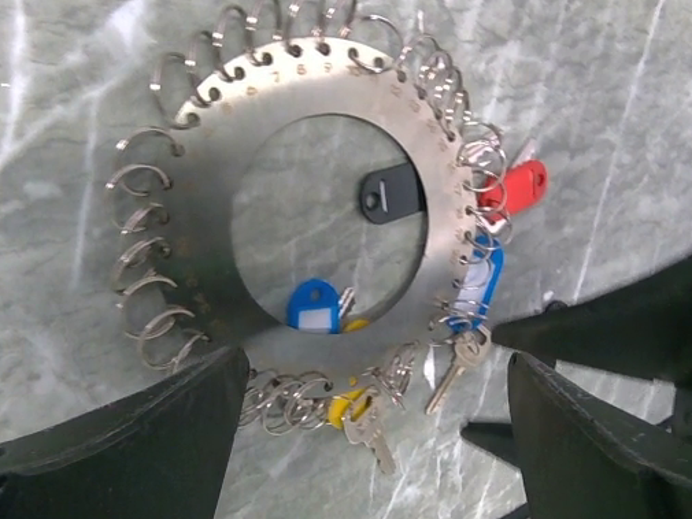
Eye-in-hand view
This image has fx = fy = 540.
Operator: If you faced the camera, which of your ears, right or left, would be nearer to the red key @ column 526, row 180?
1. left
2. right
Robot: 1.
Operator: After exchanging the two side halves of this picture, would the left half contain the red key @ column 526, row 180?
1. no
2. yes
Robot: 2.
